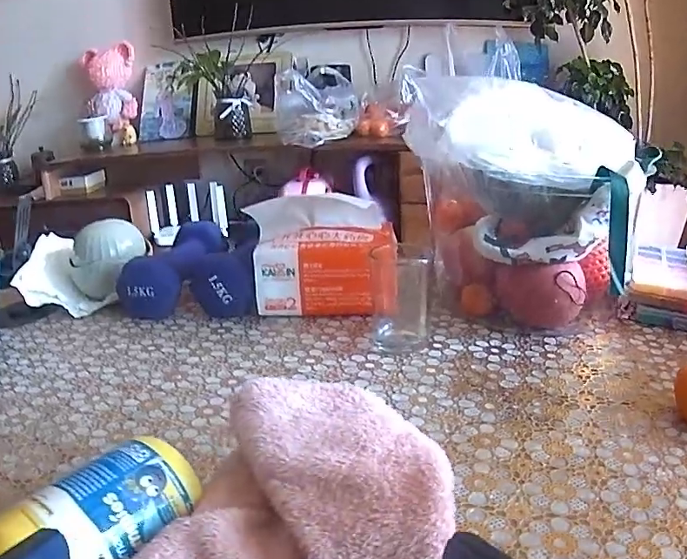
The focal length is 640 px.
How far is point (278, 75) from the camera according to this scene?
2.05 m

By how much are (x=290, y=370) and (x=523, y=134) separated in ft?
0.91

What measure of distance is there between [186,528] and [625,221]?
397 mm

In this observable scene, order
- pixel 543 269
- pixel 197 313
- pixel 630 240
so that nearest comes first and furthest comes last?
pixel 630 240, pixel 543 269, pixel 197 313

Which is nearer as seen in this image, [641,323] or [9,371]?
[9,371]

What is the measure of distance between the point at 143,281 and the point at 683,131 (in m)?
1.67

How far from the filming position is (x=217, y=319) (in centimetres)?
60.9

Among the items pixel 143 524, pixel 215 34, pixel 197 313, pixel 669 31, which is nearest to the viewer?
pixel 143 524

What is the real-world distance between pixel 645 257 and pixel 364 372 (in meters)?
0.34

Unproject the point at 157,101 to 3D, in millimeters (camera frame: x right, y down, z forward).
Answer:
(-628, -640, 2156)

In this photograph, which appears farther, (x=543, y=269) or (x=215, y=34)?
(x=215, y=34)

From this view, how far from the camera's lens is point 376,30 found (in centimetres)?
196.3

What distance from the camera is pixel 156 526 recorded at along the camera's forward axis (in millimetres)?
271

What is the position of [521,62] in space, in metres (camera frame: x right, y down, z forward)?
(0.525, -0.642, 1.778)

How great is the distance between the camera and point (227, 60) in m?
2.03

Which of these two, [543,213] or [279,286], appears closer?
[543,213]

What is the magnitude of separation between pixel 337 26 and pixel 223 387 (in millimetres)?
1688

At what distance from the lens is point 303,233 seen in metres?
0.60

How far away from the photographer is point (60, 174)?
2.02 m

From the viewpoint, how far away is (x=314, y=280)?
1.935 feet

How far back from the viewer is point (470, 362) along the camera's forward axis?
51.2cm

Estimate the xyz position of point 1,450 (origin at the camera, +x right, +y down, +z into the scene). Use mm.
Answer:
(-242, 116, 402)

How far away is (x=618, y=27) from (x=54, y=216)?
1856 mm
